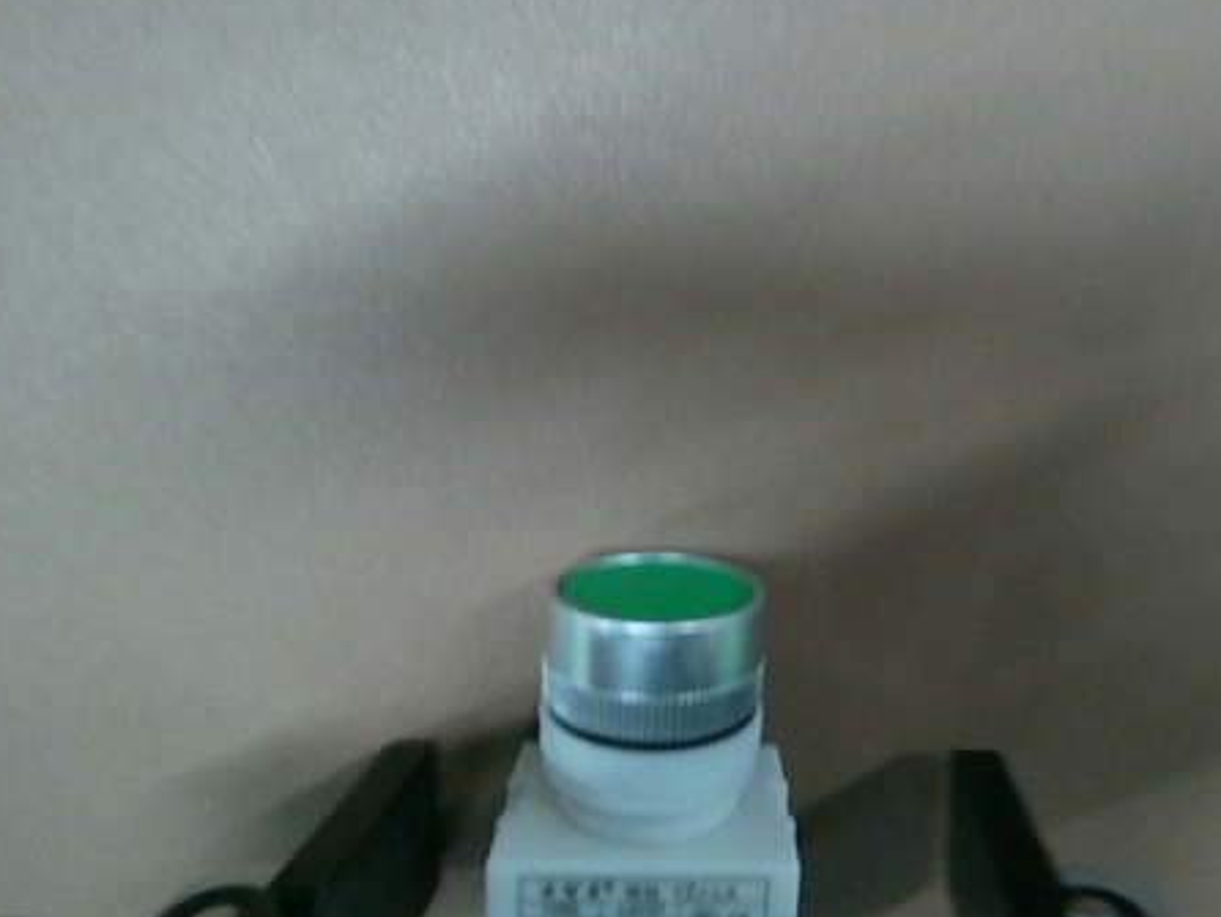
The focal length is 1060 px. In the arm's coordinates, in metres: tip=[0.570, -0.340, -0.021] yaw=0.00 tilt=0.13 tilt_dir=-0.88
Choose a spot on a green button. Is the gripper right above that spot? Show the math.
Green button: at (658, 773)
Where the gripper would land: (694, 790)
Offset right in the picture ~ -0.004 m
Offset up in the picture ~ 0.023 m
Picture right, in the arm's axes = (cos(yaw), sin(yaw)) = (cos(0.00), sin(0.00)) = (1.000, 0.000)
Picture up, in the arm's axes = (-sin(yaw), cos(yaw)) = (0.000, 1.000)
Move = offset right * picture right + offset up * picture up = -0.004 * (1.000, 0.000) + 0.023 * (0.000, 1.000) = (-0.004, 0.023) m
Goal = tip + move = (0.570, -0.340) + (-0.004, 0.023) = (0.566, -0.317) m
Distance to move = sqrt((-0.004)**2 + 0.023**2) = 0.023 m
Lined up (within 0.02 m)? 0.023 >= 0.02, so no
